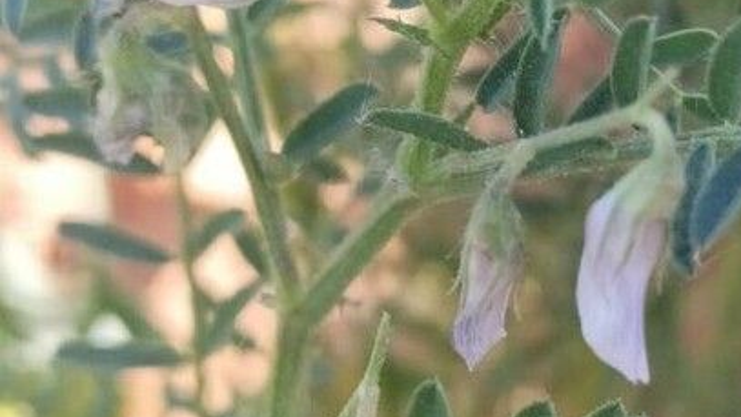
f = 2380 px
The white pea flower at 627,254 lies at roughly 16.3 cm from the camera.
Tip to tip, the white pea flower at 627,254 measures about 1.7 cm.
